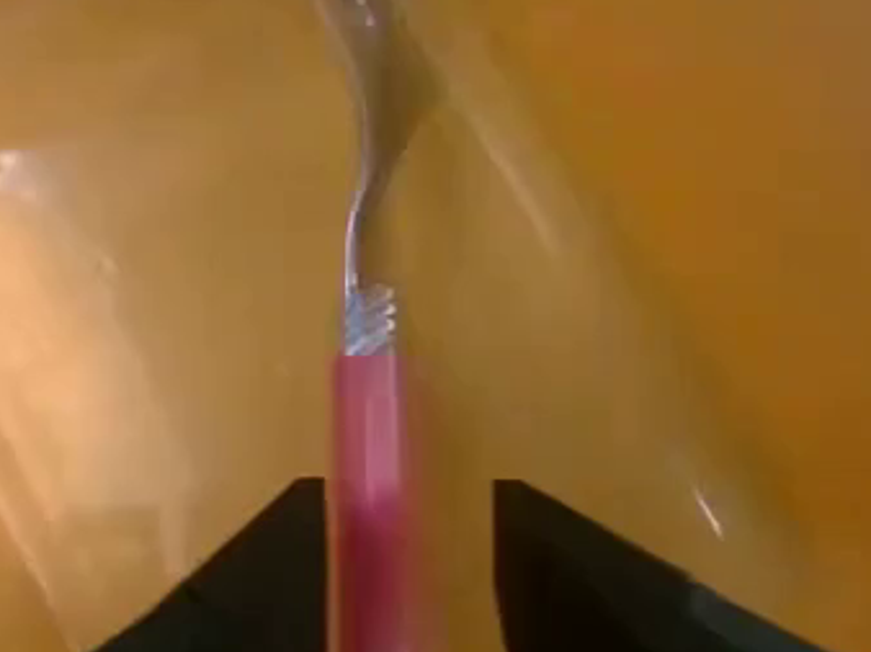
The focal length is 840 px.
> Shift needed to aim at the red-handled fork at pixel (369,447), excluding any forward motion?
Left by 0.6 cm / up by 0.0 cm
> How far does the TCP still need to travel forward to reach the level of the red-handled fork at pixel (369,447)?
1.8 cm
